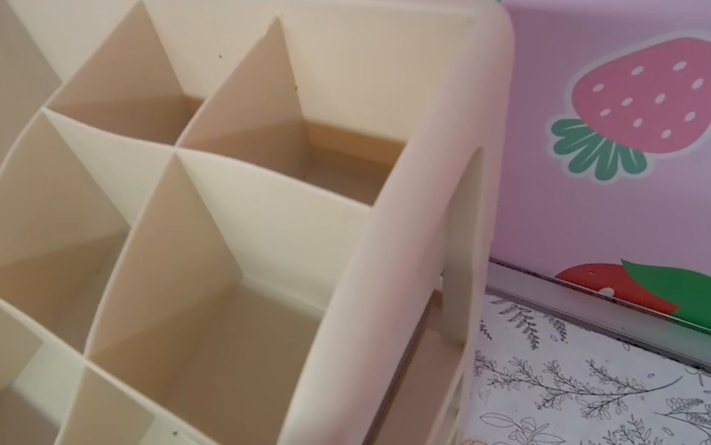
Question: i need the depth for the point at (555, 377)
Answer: 35.4 centimetres.

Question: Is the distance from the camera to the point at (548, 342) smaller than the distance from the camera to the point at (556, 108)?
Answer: No.

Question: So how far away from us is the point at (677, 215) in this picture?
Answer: 32.8 centimetres.

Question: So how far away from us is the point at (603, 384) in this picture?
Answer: 34.8 centimetres.

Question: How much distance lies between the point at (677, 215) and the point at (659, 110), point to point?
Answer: 7.0 centimetres.

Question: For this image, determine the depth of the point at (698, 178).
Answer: 30.7 centimetres.

